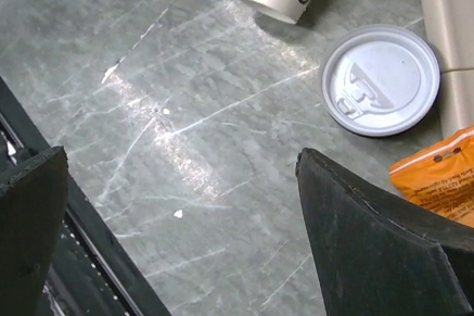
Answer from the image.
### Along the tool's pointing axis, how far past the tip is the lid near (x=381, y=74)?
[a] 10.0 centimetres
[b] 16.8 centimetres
b

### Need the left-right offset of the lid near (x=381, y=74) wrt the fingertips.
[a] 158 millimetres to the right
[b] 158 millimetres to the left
a

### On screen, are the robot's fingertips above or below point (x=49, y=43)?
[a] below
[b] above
a

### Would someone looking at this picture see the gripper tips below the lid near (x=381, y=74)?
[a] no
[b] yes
b

